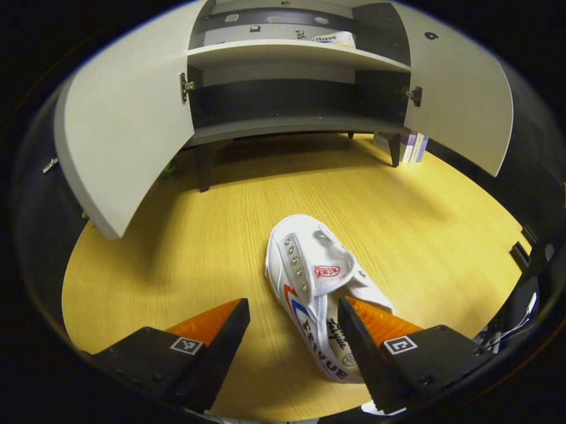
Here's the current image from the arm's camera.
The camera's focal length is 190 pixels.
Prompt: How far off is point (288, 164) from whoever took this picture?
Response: 0.431 m

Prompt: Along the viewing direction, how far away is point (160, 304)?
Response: 0.179 m

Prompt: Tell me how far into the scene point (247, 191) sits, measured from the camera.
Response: 0.355 m

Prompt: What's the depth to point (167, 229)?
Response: 0.283 m

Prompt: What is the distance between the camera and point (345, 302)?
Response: 0.125 m

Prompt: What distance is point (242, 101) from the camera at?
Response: 0.438 m

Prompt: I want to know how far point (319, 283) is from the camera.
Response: 0.139 m

